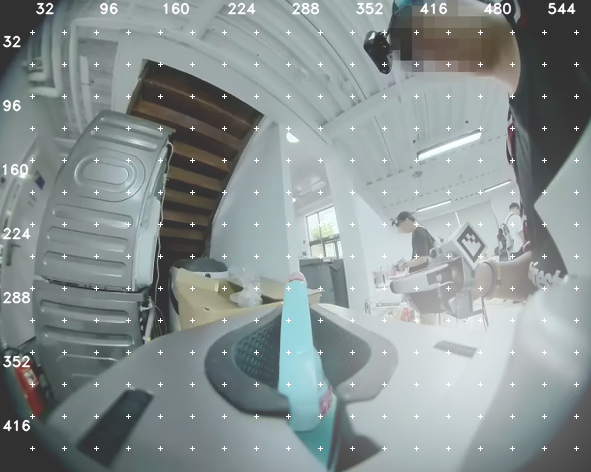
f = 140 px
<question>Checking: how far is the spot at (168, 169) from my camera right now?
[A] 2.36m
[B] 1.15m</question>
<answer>[B] 1.15m</answer>
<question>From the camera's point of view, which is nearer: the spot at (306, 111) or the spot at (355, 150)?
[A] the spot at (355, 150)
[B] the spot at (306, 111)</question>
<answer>[B] the spot at (306, 111)</answer>
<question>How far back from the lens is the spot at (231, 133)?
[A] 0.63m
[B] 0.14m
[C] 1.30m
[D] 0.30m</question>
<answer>[C] 1.30m</answer>
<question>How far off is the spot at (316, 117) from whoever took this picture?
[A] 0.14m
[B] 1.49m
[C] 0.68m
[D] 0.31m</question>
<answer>[B] 1.49m</answer>
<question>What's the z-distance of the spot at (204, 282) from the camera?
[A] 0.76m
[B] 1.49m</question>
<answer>[A] 0.76m</answer>
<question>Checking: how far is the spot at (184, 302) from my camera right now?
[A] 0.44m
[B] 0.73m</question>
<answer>[A] 0.44m</answer>
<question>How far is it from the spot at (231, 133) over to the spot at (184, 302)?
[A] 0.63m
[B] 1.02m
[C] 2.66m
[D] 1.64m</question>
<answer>[D] 1.64m</answer>
